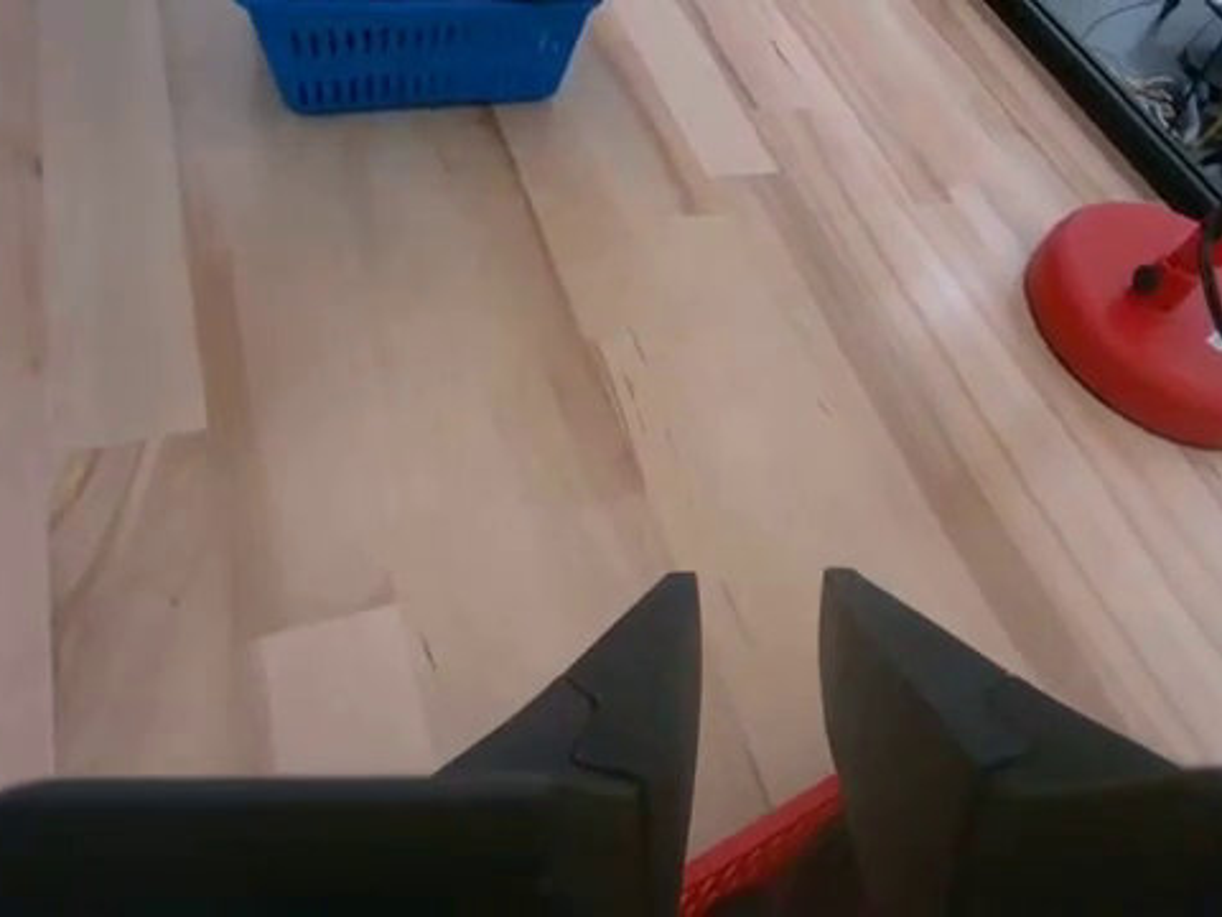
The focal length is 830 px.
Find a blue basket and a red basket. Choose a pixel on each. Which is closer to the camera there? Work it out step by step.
Blue basket: at (365, 54), depth ≈ 34.4 cm
Red basket: at (749, 857), depth ≈ 19.3 cm
Depths: 19.3 < 34.4
Closer to the camera: red basket
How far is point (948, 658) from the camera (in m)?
0.08
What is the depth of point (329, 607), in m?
0.26
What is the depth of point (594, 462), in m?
0.31
